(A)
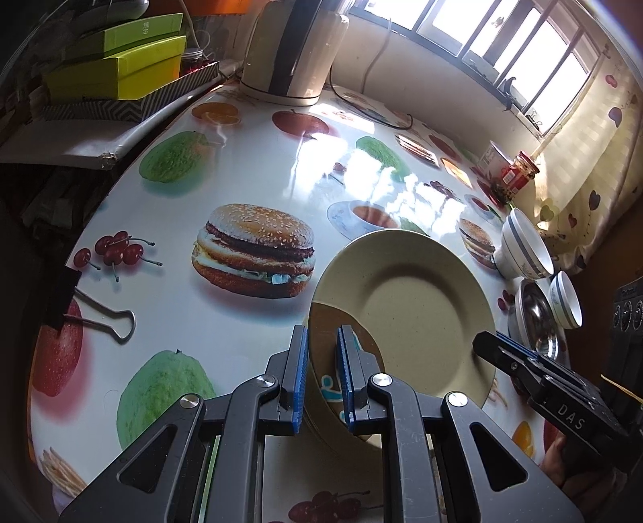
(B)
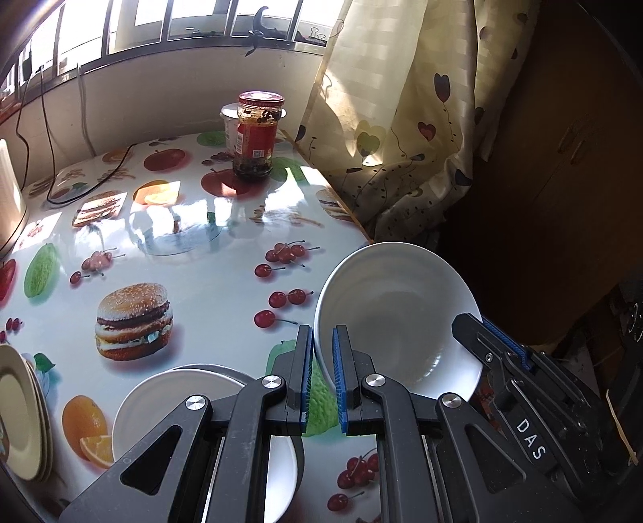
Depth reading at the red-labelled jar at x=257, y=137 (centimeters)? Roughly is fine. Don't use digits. thirty centimetres
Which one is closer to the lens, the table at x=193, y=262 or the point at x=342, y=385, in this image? the point at x=342, y=385
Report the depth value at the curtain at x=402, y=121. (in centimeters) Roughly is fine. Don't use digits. forty-six centimetres
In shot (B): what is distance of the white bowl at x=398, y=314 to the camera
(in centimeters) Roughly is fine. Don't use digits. sixteen centimetres
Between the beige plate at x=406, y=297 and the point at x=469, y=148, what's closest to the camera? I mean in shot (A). the beige plate at x=406, y=297
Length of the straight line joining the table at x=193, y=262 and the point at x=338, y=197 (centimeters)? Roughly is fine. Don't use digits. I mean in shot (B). twenty-five centimetres
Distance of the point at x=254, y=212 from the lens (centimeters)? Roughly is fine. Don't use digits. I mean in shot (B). thirty-two centimetres
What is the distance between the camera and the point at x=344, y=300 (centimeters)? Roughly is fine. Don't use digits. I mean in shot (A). fourteen centimetres
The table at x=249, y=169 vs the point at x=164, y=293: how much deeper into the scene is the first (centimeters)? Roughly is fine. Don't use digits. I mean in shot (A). eight centimetres
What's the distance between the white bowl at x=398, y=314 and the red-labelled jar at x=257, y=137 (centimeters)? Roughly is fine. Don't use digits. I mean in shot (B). twenty-nine centimetres
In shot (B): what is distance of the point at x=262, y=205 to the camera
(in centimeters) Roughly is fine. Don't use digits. thirty-three centimetres
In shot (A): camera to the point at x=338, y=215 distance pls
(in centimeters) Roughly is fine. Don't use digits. twenty-three centimetres
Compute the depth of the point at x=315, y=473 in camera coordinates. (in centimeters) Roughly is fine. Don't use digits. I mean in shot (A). twelve centimetres
